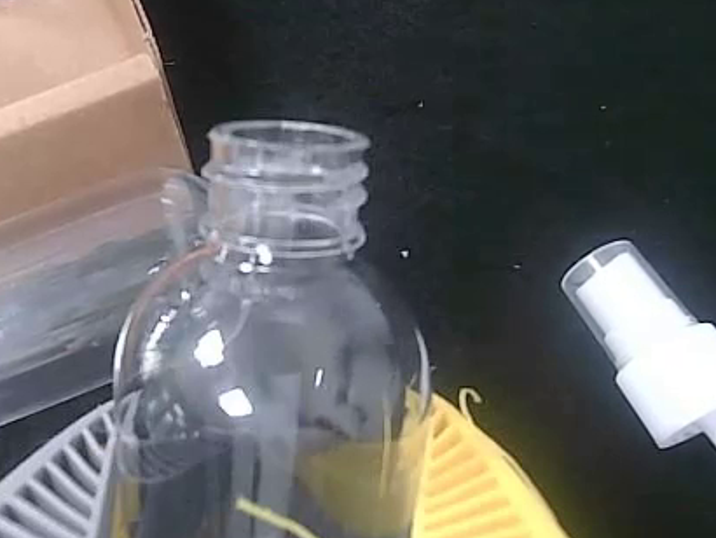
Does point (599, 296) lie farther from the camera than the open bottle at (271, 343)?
yes
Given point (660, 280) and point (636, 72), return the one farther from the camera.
point (636, 72)
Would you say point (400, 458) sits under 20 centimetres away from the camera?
yes
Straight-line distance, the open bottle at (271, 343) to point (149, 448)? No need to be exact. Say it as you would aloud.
two centimetres
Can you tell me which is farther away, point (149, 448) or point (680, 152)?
point (680, 152)
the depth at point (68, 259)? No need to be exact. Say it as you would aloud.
fifteen centimetres
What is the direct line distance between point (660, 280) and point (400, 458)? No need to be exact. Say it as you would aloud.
twelve centimetres
